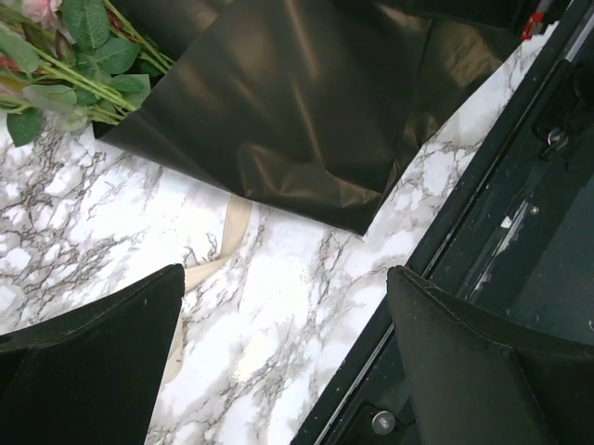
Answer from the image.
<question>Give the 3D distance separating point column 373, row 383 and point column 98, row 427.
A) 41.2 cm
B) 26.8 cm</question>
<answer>A)</answer>
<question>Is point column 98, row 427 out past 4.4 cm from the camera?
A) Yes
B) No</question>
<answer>A)</answer>
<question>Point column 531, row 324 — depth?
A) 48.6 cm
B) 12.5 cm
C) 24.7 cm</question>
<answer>A)</answer>
